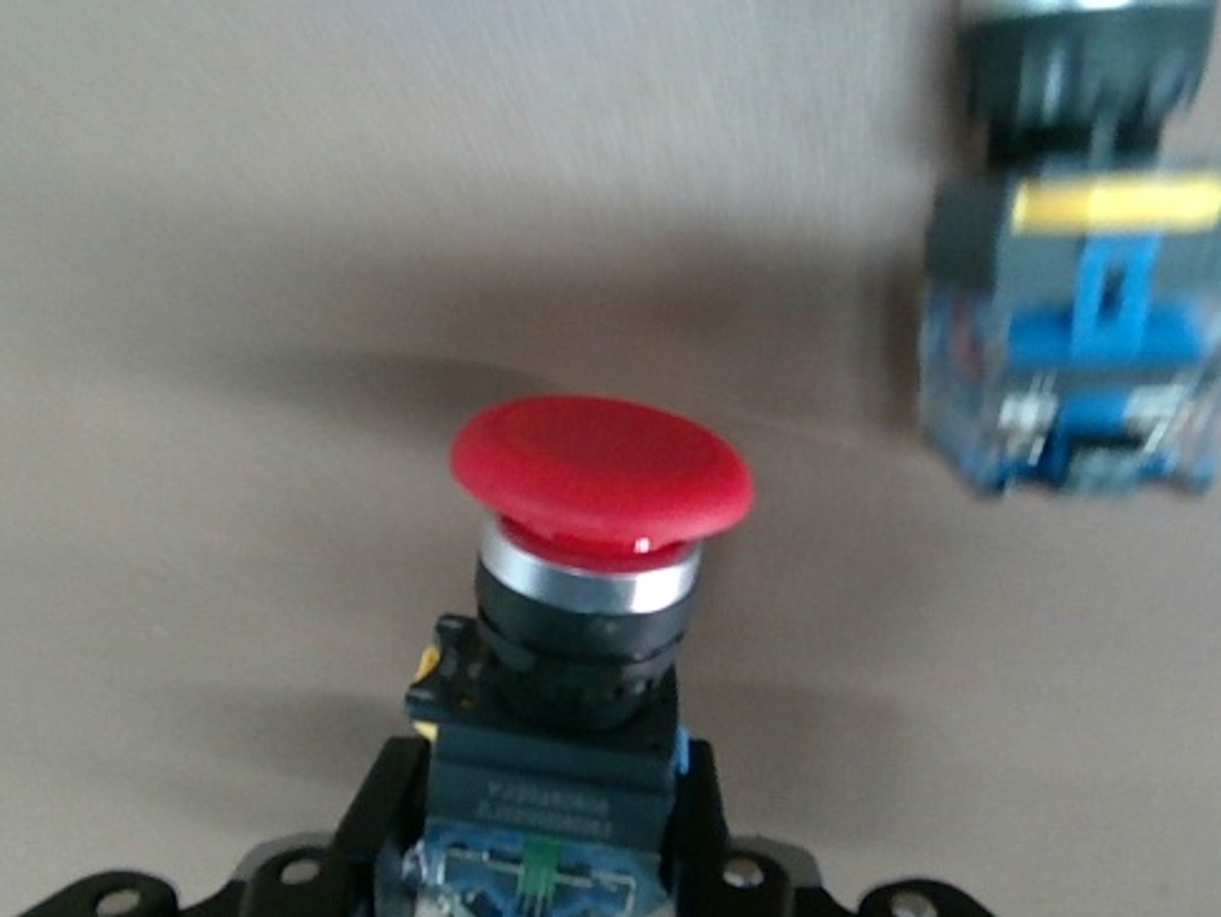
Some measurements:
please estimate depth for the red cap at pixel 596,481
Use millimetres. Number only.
118
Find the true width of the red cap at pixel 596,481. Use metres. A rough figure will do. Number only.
0.04
